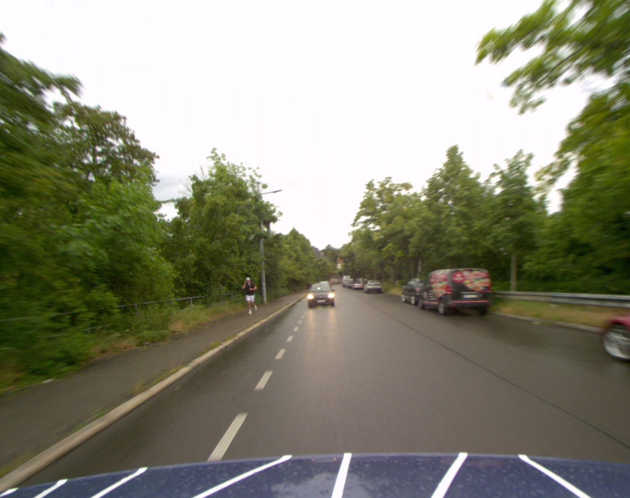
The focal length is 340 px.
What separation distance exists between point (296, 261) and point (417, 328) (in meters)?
39.6

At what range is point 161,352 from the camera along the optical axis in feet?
28.5

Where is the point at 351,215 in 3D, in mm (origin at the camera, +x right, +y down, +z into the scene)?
(4502, -3833, 40372)

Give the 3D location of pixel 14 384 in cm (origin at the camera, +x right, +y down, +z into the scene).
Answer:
(-485, 223, 591)

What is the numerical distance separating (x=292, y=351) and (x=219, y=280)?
11.5 metres

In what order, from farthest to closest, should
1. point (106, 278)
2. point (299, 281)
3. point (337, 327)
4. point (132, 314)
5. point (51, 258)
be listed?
point (299, 281), point (337, 327), point (132, 314), point (106, 278), point (51, 258)

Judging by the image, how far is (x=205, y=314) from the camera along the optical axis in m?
14.6

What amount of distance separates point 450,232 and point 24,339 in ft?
56.3

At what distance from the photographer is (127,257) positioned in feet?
34.2

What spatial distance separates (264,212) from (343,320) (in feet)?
39.9

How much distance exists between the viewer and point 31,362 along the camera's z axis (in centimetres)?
617

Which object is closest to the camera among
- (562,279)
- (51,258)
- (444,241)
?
(51,258)

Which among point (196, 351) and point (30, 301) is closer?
point (30, 301)

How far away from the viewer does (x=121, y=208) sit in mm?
9947

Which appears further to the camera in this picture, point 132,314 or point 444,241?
point 444,241

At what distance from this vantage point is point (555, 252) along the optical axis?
51.7ft

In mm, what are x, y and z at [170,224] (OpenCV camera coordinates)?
(-6114, -994, 15619)

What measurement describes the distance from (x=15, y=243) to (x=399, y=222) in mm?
25122

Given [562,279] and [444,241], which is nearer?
[562,279]

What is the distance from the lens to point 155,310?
1148 centimetres

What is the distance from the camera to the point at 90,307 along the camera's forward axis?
7885mm

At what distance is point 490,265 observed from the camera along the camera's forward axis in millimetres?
22155

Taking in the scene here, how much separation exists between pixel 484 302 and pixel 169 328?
11.3 m
